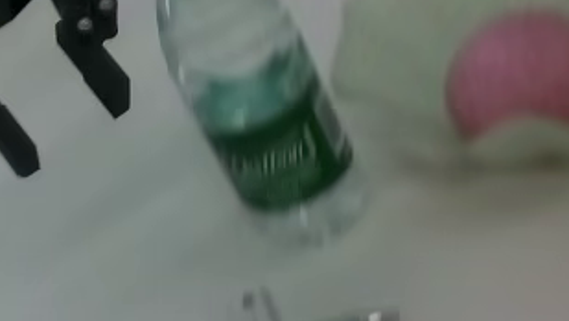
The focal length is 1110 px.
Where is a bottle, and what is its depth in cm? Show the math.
Position in the image: (234, 48)
Edges: (185, 97), (302, 38)
Span in the image = √((302 − 185)² + (97 − 38)²) = 131 px
Physical span ≈ 5.7 cm
Depth = focal length × physical span ÷ span in the image = 1110 × 5.7 ÷ 131 = 48.3 cm
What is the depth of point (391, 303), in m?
0.481
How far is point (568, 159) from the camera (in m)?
0.498
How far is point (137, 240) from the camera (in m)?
0.596
